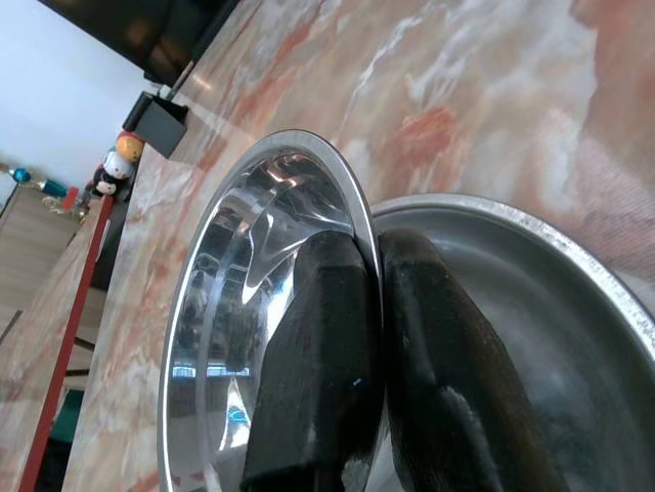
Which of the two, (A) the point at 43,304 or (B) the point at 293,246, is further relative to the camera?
(A) the point at 43,304

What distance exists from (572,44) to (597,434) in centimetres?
15.6

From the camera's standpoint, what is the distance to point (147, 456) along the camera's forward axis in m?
0.316

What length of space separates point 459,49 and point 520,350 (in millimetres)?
169

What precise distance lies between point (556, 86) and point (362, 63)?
153 millimetres

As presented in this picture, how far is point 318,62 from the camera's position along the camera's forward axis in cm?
34.9

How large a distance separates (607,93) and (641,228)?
2.34 inches

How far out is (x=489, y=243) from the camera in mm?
146

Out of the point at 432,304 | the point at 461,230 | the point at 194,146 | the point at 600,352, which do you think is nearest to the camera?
the point at 432,304

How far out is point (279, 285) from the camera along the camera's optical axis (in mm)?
178

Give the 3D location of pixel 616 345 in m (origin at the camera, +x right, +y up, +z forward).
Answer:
(0.075, -0.027, 0.103)

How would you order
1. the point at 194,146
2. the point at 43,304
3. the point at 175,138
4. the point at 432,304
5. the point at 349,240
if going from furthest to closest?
1. the point at 43,304
2. the point at 175,138
3. the point at 194,146
4. the point at 349,240
5. the point at 432,304

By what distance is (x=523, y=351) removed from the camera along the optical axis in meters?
0.133

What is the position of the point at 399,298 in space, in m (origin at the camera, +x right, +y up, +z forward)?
(0.013, -0.010, 0.068)

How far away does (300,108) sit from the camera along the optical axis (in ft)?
1.125

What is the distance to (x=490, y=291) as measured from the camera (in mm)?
147

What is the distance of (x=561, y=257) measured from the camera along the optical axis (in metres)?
0.116

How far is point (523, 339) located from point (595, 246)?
0.134 ft

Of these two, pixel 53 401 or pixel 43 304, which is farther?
pixel 43 304

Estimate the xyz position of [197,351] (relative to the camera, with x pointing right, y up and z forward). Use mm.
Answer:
(-60, -51, 192)

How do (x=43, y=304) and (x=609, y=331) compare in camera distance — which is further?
(x=43, y=304)

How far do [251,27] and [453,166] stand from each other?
1.482 ft

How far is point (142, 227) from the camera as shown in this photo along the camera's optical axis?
572mm
